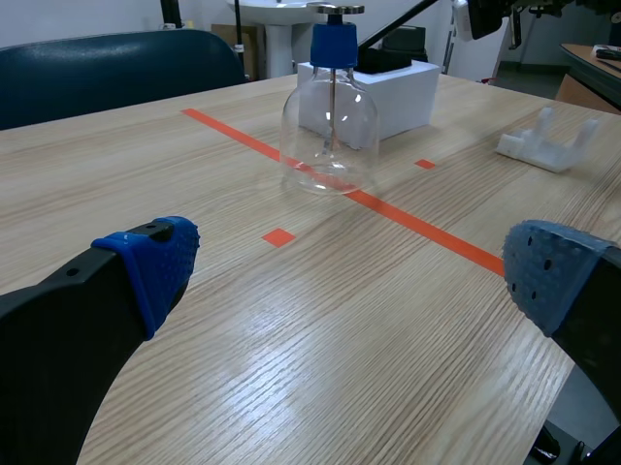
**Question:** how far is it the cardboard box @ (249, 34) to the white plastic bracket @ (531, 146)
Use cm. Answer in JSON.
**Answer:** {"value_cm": 235.4}

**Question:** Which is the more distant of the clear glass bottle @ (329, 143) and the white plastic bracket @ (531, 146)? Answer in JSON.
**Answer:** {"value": "white plastic bracket"}

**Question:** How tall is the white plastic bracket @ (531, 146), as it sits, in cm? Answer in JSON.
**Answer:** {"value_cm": 5.2}

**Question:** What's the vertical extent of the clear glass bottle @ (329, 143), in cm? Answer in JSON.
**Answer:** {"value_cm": 13.9}

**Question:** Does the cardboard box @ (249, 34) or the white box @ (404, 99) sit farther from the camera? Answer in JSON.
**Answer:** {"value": "cardboard box"}

